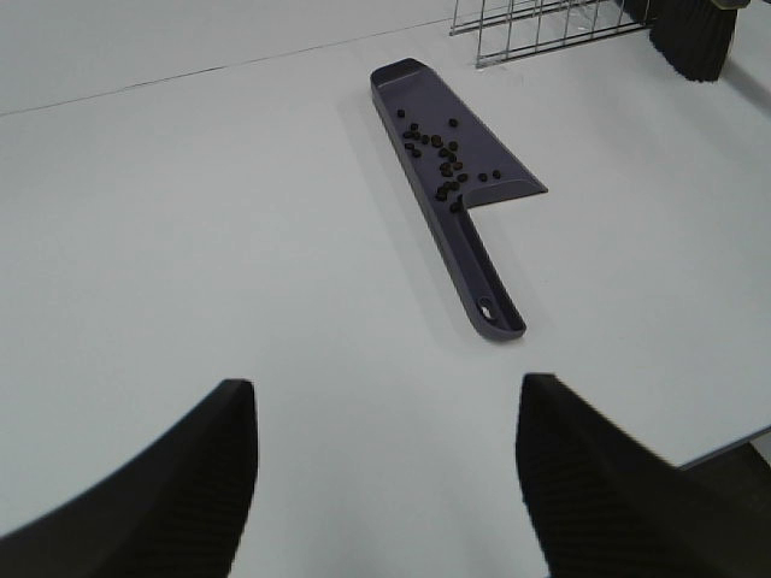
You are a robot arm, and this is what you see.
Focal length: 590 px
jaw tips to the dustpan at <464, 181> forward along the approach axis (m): 0.408
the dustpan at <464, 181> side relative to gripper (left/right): right
